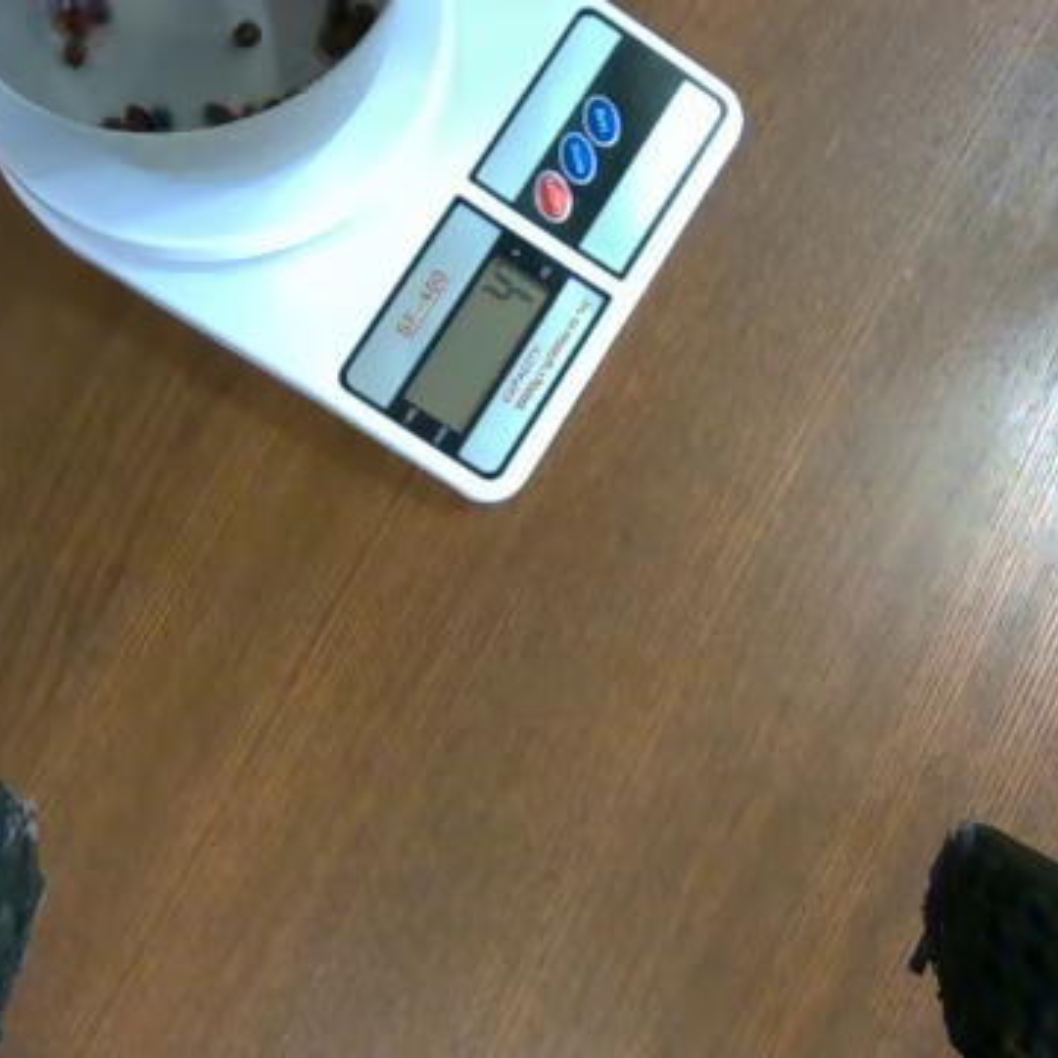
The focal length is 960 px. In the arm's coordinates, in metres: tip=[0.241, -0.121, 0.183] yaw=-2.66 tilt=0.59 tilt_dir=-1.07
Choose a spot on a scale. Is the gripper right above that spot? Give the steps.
Scale: pixel (421, 268)
Spot straight below the gripper: (502, 731)
Error right in the image ≈ -0.024 m
Error up in the image ≈ 0.135 m
Image right, in the arm's axes = (cos(yaw), sin(yaw)) = (cos(-2.66), sin(-2.66)) = (-0.886, -0.463)
Image up, in the arm's axes = (-sin(yaw), cos(yaw)) = (0.463, -0.886)
Move = error right · image right + error up · image up = -0.024 · (-0.886, -0.463) + 0.135 · (0.463, -0.886) = (0.084, -0.108) m
Goal = tip + move = (0.241, -0.121) + (0.084, -0.108) = (0.325, -0.229) m
Distance to move = √(0.084² + (-0.108)²) = 0.137 m
Lined up (within 0.02 m)? 0.137 ≥ 0.02, so no
